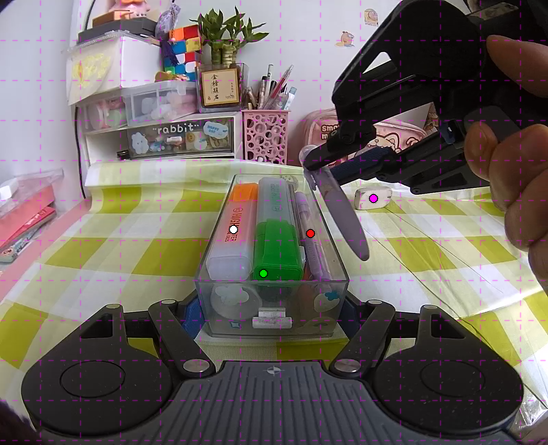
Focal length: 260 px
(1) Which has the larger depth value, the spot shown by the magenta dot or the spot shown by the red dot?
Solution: the spot shown by the magenta dot
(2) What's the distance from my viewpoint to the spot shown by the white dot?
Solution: roughly 140 mm
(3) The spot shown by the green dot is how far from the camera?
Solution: roughly 113 mm
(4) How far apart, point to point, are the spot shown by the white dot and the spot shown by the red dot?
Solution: roughly 43 mm
